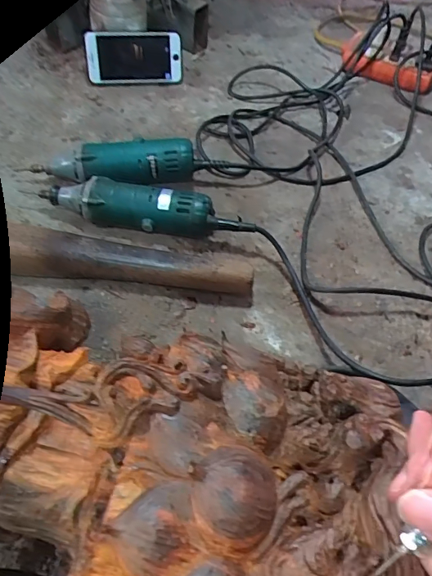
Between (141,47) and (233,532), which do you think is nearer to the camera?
(233,532)

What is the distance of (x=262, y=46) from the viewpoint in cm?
94.6

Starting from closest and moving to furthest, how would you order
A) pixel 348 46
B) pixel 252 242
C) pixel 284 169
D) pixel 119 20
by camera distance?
1. pixel 252 242
2. pixel 284 169
3. pixel 119 20
4. pixel 348 46

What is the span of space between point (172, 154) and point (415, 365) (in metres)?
0.38

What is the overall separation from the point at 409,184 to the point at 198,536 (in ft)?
2.02

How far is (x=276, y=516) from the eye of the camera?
0.21m

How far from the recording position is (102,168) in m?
0.59

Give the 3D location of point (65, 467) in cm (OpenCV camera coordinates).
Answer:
(-8.3, 9.8, 25.2)

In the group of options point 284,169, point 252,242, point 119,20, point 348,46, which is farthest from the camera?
point 348,46

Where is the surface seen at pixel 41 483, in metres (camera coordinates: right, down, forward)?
(-0.094, 0.105, 0.246)

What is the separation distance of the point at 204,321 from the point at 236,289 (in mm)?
49

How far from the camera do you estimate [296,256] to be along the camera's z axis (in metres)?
0.57

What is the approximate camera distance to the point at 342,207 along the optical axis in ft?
2.10

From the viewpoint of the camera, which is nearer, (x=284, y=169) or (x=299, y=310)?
(x=299, y=310)

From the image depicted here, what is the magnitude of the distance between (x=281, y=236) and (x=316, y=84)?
0.39 metres

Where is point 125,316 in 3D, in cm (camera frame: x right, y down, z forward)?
(-9.7, 3.0, 49.1)

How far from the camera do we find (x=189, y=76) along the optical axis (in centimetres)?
84.2

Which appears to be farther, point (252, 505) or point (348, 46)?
point (348, 46)

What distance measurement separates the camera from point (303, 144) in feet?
2.40

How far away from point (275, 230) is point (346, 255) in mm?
97

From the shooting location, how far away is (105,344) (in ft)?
1.53

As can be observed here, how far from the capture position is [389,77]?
854mm

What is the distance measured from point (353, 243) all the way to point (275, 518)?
446 mm
